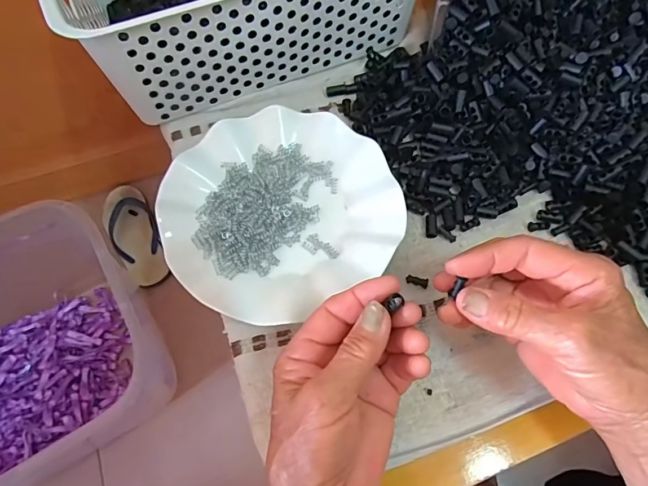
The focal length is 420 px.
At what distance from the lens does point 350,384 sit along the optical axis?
0.730ft

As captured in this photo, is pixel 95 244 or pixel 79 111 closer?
pixel 95 244

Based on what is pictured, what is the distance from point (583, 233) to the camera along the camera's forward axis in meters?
0.33

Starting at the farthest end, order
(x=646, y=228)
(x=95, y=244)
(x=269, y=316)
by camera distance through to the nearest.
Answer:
1. (x=95, y=244)
2. (x=646, y=228)
3. (x=269, y=316)

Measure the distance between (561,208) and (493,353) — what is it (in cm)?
13.8

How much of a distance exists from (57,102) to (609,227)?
771 millimetres

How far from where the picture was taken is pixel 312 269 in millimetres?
326

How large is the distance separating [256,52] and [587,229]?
0.30 m

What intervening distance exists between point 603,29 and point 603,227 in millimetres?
167

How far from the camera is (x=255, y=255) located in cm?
32.6

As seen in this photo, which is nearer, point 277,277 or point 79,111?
point 277,277

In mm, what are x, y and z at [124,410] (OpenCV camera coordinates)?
(-251, 212, 531)

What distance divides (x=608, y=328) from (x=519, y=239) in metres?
0.06

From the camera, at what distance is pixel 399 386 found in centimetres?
26.5

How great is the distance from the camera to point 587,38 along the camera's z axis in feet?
1.14

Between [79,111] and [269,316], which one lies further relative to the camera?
[79,111]

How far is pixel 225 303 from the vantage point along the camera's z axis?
0.986 ft

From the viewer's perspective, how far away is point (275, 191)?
350 mm

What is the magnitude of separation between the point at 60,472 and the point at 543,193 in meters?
0.83

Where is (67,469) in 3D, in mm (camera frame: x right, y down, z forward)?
(-429, 380, 706)

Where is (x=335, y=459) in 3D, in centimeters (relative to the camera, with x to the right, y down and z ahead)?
(0.6, 10.9, 21.2)

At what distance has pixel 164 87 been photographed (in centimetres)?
34.6

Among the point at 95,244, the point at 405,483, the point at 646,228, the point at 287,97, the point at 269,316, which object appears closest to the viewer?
the point at 269,316
